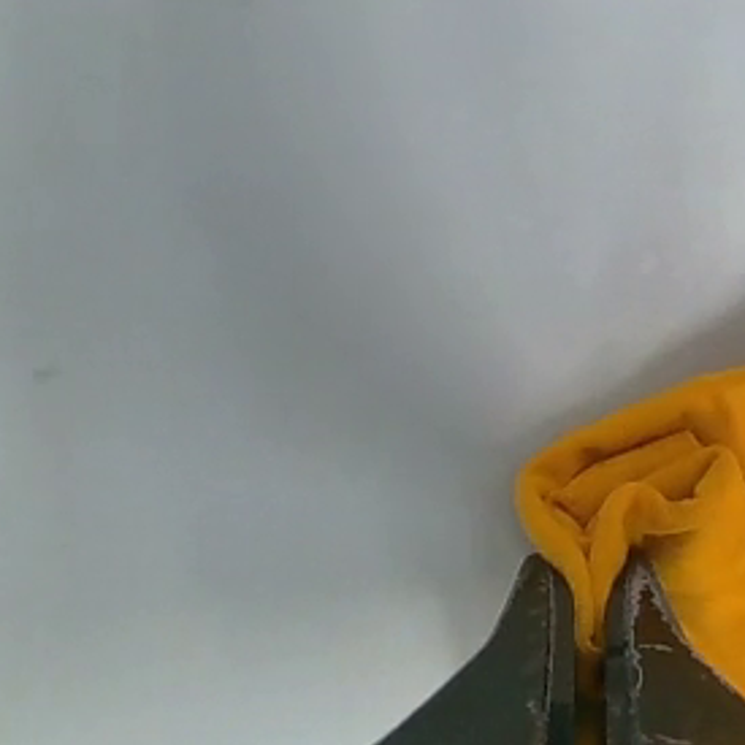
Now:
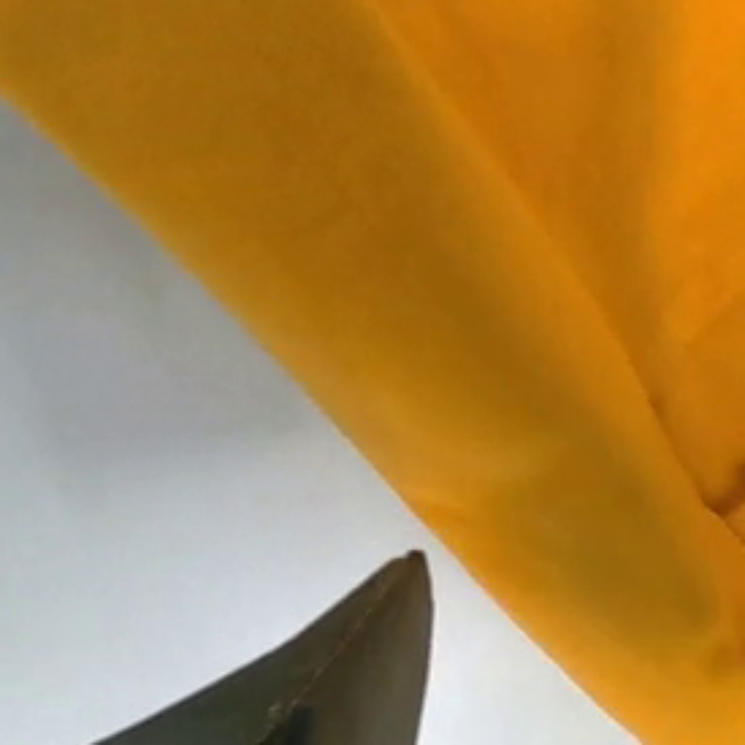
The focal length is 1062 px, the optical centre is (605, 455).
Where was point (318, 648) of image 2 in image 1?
on the gripper
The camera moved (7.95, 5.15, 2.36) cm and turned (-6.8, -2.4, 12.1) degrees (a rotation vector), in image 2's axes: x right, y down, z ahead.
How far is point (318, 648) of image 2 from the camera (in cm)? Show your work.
Same point in image 1: it moves with the camera, so can't triangulate
Estimated depth ≈ 10.8 cm
